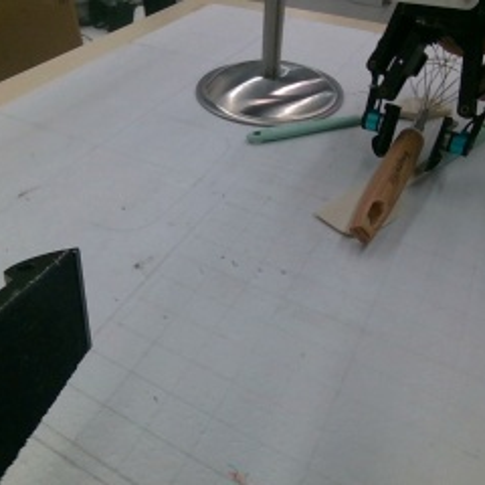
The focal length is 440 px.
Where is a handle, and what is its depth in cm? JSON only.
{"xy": [391, 176], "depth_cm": 30.1}
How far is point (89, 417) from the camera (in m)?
0.201
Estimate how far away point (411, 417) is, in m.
0.204
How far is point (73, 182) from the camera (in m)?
0.330
